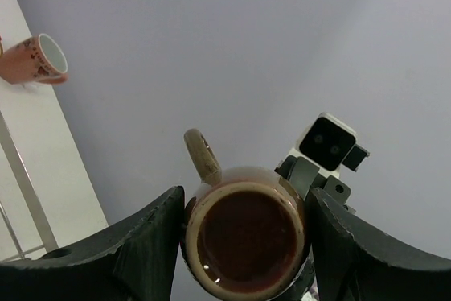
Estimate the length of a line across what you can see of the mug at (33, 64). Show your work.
True span ≈ 7.2 cm
Opposite edges: (33, 37), (33, 81)
Span in pixels = 81 - 37 = 44 px
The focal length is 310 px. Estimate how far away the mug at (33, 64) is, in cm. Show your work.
Distance from the camera = focal length × true span / span in pixels = 310 × 7.2 / 44 = 50.7 cm
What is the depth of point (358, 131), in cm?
73.9
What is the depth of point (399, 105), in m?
0.739
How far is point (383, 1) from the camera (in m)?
0.723
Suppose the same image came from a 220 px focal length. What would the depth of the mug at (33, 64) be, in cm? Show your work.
Distance from the camera = focal length × true span / span in pixels = 220 × 7.2 / 44 = 36.0 cm
